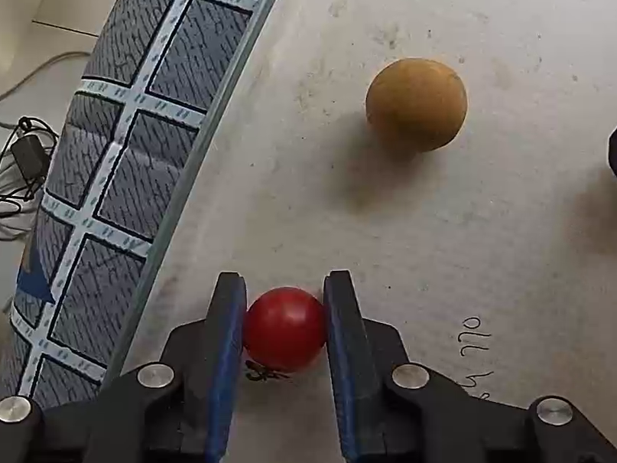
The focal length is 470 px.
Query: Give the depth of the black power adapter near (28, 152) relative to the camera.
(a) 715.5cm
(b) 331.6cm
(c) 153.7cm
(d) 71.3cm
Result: d
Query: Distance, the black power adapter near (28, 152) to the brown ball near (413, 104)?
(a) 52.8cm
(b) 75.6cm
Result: b
